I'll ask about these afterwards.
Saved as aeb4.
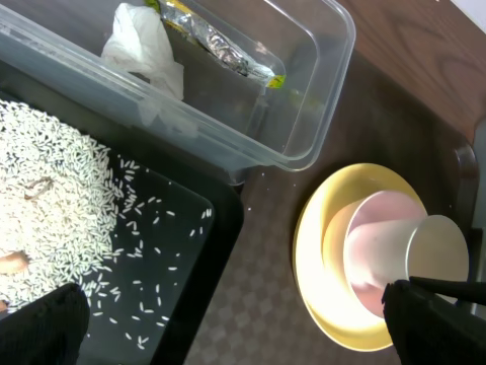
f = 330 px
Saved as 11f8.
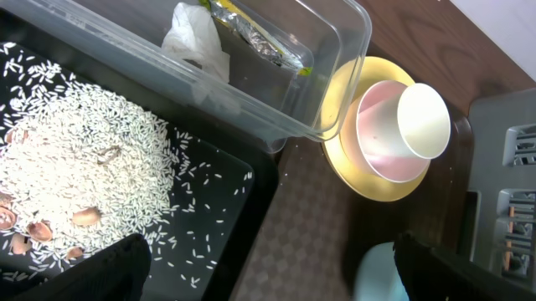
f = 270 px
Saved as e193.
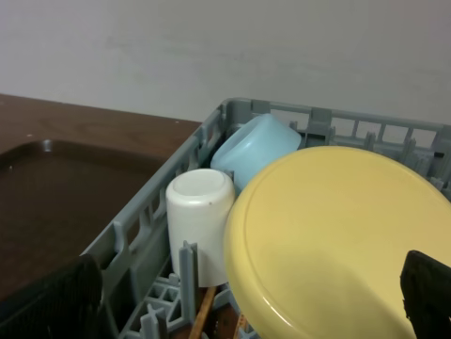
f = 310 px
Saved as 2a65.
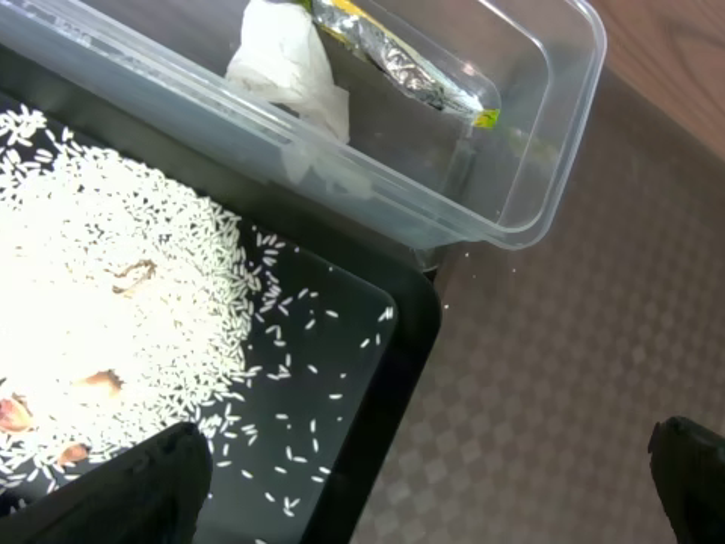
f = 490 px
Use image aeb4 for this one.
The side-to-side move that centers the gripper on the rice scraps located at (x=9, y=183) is 15.9 centimeters left.
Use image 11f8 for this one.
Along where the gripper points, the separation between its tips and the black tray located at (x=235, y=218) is 14.9 centimeters.
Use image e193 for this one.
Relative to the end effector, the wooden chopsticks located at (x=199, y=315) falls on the left.
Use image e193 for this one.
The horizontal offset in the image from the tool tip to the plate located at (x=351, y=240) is 7.3 centimeters right.
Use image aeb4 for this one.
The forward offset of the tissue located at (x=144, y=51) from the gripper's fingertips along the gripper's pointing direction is 19.8 centimeters.
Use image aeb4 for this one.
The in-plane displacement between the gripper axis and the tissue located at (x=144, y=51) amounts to 6.8 centimeters left and 5.3 centimeters up.
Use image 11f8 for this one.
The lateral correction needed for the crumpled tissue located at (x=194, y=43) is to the left.
